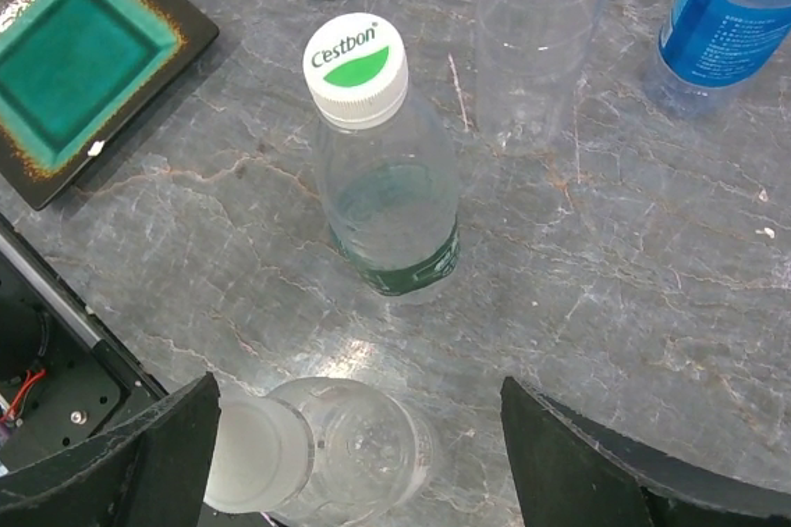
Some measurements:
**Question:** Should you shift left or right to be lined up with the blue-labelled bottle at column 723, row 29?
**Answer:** Right

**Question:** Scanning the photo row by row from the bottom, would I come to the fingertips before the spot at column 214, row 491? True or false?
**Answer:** False

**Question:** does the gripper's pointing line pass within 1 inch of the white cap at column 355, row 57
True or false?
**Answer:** False

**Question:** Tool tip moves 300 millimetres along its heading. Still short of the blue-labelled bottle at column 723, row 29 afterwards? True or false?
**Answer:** False

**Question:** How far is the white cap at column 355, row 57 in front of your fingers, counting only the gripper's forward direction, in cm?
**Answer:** 9 centimetres

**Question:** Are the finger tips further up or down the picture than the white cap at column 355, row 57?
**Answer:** Down

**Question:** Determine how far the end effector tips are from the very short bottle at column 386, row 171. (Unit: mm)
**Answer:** 92 millimetres

